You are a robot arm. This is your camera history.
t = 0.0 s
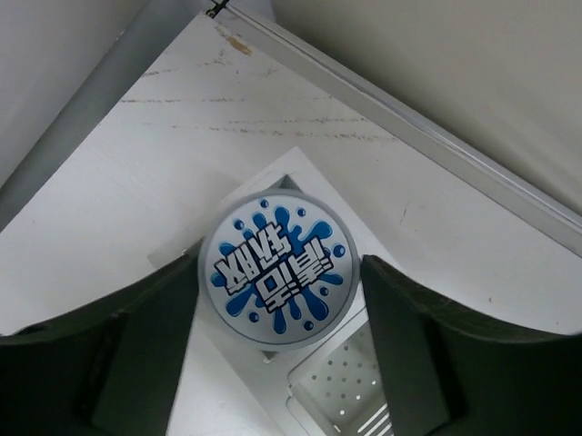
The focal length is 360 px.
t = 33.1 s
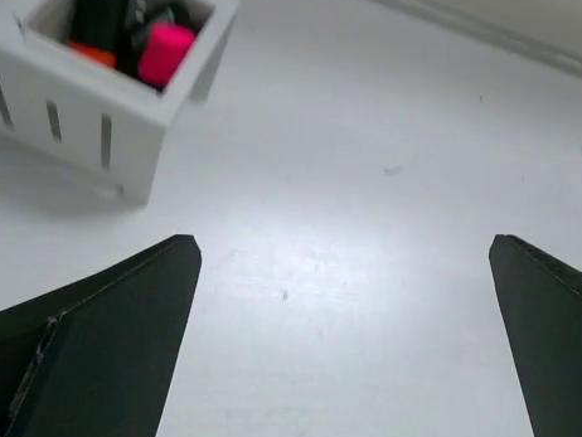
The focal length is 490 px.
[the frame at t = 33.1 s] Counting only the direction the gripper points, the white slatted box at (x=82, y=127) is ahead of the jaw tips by 13 cm.
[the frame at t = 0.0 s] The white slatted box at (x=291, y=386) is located 8 cm from the end effector's fingertips.
